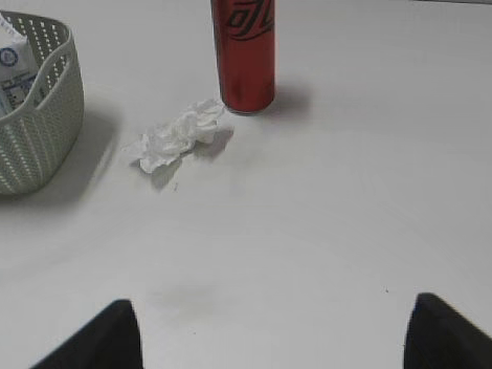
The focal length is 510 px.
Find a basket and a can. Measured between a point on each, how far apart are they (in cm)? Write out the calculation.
Basket: pixel (10, 154), depth ≈ 39.0 cm
Can: pixel (243, 23), depth ≈ 43.2 cm
Gap across the image ≈ 20.7 cm
Depth gap = 43.2 - 39.0 = 4.2 cm
Total distance = √(gap across the image² + depth gap²) = √(20.7² + 4.2²) = 21.1 cm
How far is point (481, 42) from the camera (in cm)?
58.0
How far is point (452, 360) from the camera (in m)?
0.094
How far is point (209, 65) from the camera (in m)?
0.554
